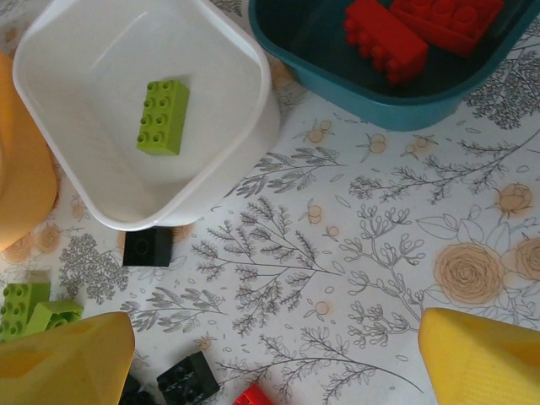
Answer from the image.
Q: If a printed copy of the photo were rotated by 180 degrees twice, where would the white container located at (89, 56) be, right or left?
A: left
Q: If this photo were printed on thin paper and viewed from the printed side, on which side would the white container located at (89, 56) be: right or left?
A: left
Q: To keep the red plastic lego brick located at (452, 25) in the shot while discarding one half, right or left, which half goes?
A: left
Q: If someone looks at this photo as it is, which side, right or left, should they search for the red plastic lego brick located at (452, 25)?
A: right
